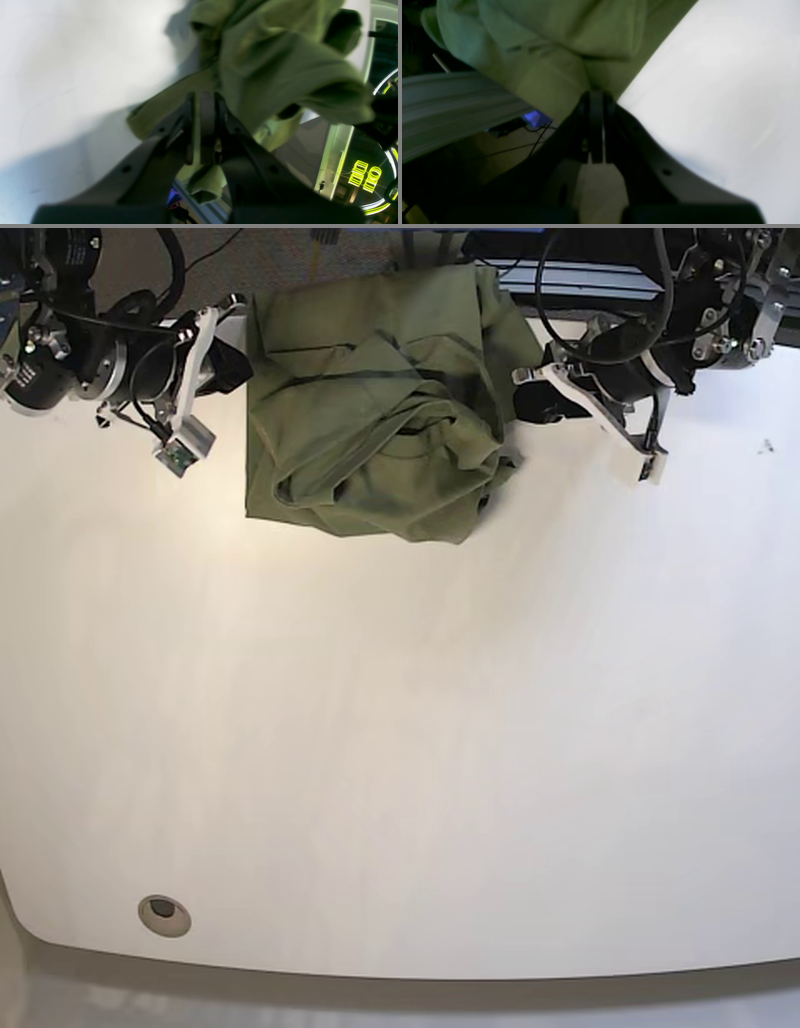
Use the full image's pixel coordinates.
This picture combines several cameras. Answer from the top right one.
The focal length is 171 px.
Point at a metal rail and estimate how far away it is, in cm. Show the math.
Position in the image: (448, 93)
Edge pixels: (443, 73), (468, 136)
Size in the image = sqrt((468 - 443)^2 + (136 - 73)^2) = 68 px
Physical size ≈ 7.5 cm
Distance = focal length * physical size / size in the image = 171 * 7.5 / 68 = 18.9 cm
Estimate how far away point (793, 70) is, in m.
0.119
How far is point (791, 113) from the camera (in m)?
0.127
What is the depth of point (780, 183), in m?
0.144
